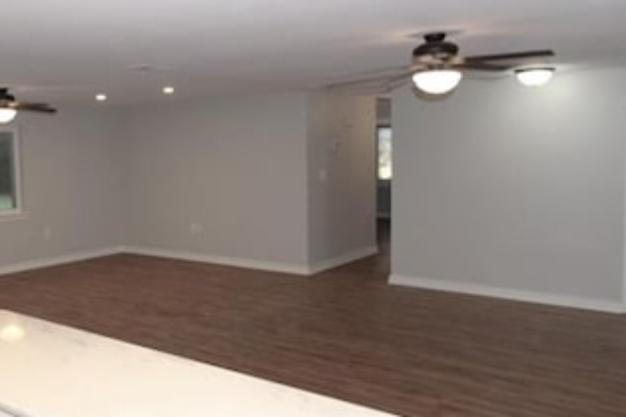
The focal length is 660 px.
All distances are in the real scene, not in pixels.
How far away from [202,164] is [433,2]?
6.11 metres

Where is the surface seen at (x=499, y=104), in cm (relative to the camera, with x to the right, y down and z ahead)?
(187, -108, 727)

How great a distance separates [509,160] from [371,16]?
4146 mm

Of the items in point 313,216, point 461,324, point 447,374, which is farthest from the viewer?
point 313,216

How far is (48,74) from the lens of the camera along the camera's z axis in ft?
17.5

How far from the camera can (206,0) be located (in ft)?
9.74

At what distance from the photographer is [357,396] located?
4.47 metres

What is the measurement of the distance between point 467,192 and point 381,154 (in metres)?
5.77

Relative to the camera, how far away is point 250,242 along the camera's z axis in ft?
28.7

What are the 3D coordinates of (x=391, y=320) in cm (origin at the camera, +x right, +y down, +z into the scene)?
(70, 104, 639)

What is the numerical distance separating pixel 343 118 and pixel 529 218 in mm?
2775

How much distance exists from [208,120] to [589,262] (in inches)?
189

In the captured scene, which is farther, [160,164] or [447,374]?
[160,164]

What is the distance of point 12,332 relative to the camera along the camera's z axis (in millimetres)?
2859

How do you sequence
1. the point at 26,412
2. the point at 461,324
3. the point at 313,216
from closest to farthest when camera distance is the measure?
the point at 26,412
the point at 461,324
the point at 313,216

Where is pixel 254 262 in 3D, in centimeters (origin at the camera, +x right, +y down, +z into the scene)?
(-81, 71, 872)

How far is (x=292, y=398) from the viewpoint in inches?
88.8

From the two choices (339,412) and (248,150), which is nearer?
(339,412)

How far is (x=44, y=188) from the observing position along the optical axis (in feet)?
28.2

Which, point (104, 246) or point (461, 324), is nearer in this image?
point (461, 324)

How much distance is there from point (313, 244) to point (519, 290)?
239 centimetres

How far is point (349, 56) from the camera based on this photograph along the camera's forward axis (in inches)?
202

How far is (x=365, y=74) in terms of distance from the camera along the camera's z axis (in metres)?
6.49
